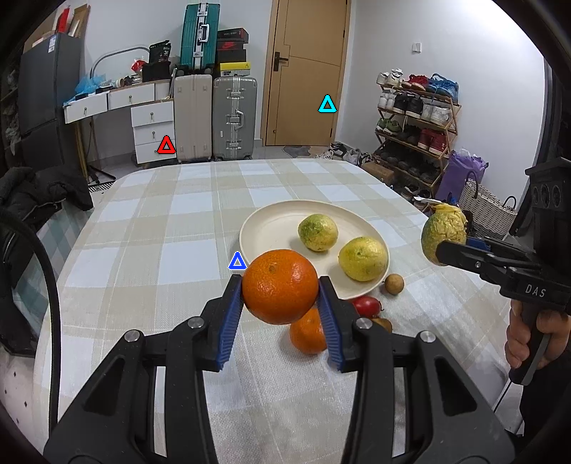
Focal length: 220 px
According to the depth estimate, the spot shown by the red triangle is 1.45 m from the camera.
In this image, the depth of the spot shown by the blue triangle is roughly 0.31 m.
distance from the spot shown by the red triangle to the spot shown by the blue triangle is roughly 1.56 m
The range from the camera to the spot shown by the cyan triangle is 2.10 m.
